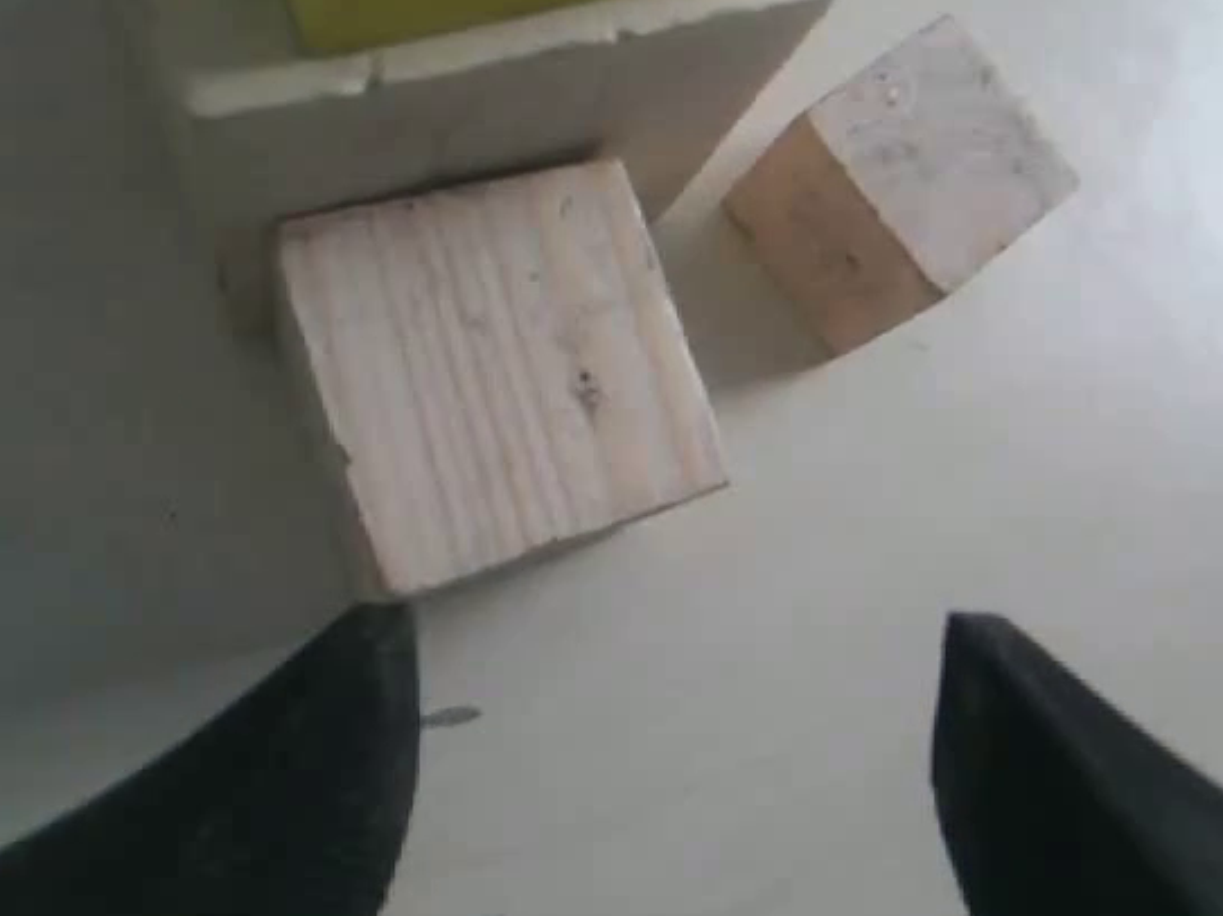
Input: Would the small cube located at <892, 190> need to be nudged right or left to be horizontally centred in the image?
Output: Left
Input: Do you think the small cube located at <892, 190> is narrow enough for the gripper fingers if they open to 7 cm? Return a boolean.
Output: True
